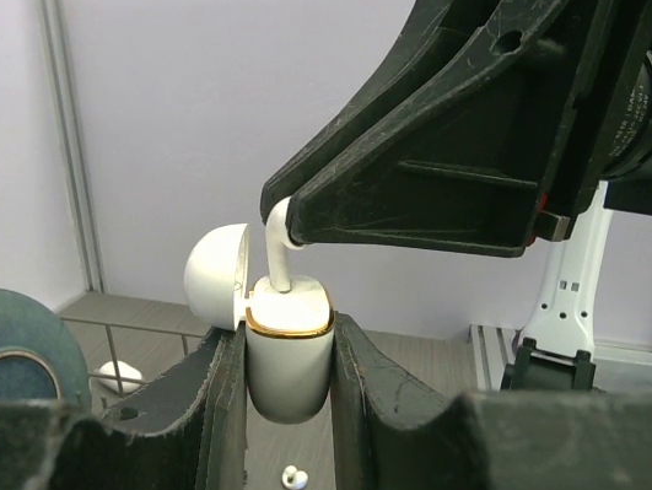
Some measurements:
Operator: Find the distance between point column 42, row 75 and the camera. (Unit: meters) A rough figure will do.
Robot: 0.78 m
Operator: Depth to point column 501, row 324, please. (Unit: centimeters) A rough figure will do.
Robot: 80 cm
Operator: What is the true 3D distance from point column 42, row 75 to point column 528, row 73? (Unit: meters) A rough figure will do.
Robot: 0.86 m
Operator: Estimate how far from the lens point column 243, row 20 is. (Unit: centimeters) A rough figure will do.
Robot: 73 cm
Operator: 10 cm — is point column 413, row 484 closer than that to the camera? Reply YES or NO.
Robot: YES
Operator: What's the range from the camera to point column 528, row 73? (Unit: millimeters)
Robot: 149 mm
